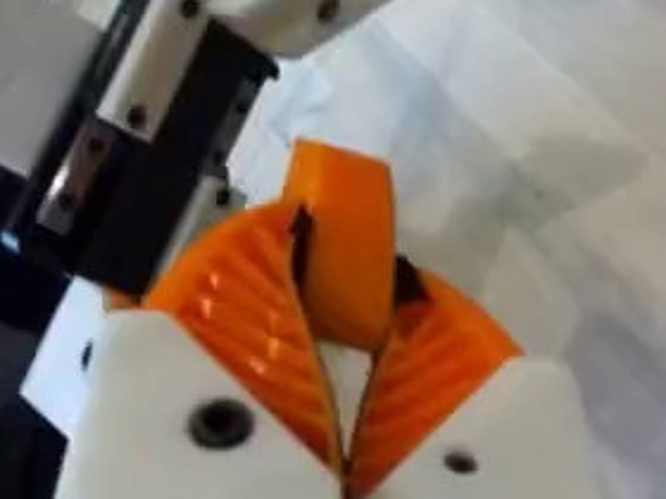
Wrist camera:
Let me know the depth of the spot at pixel (510, 117).
A: 26 cm
B: 42 cm
C: 105 cm
D: 66 cm
B
i need the depth for the spot at pixel (39, 122)
A: 28 cm
B: 14 cm
A
What's the depth to the spot at pixel (246, 497)?
A: 19 cm
B: 27 cm
C: 13 cm
D: 40 cm
C
What distance is the spot at pixel (650, 110) from the camera at?
A: 37 cm
B: 6 cm
C: 11 cm
D: 20 cm
A
Need depth of the spot at pixel (377, 481) from the camera.
A: 14 cm
B: 4 cm
C: 7 cm
A
whether the spot at pixel (122, 179) is farther from the viewer than the spot at pixel (305, 393)
A: No
B: Yes
B
